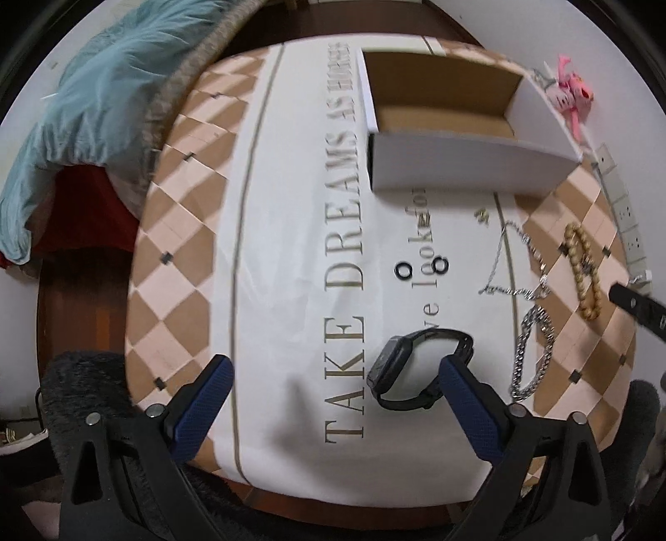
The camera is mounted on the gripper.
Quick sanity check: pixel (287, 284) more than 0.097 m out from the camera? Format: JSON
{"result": true}
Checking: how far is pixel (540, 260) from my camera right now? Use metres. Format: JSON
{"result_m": 0.169}
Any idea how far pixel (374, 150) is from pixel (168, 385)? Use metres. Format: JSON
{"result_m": 0.252}
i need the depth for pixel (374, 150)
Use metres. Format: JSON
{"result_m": 0.146}
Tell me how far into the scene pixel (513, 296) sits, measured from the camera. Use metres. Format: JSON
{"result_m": 0.168}
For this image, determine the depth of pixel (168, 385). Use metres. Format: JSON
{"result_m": 0.181}
